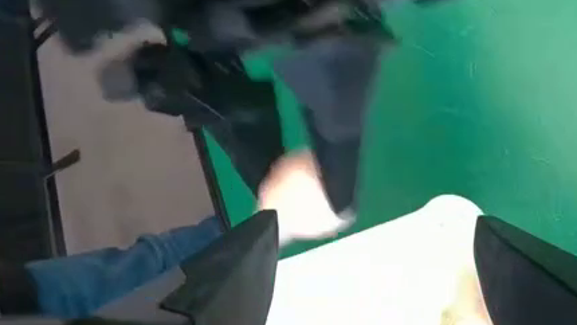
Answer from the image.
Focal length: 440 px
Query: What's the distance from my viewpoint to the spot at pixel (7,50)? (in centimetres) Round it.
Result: 235
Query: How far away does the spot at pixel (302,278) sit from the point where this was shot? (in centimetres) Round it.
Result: 38
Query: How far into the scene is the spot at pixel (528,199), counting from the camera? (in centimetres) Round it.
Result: 29
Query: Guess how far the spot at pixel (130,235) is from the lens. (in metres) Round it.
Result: 1.83
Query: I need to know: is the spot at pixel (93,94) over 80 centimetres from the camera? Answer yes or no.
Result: yes
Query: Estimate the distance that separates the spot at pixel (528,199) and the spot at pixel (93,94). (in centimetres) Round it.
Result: 211
